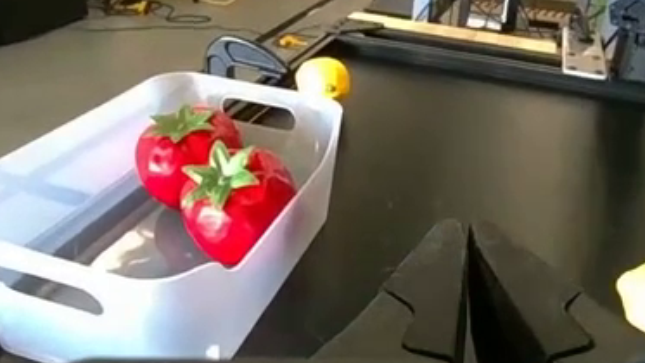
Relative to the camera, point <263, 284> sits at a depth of 12.4 inches.
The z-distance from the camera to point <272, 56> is 23.1 inches.
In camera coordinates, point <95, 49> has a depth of 128.2 inches.
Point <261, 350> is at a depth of 12.0 inches.
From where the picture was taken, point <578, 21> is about 29.7 inches away.
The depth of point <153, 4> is 152.6 inches.
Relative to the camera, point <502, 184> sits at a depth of 17.3 inches.
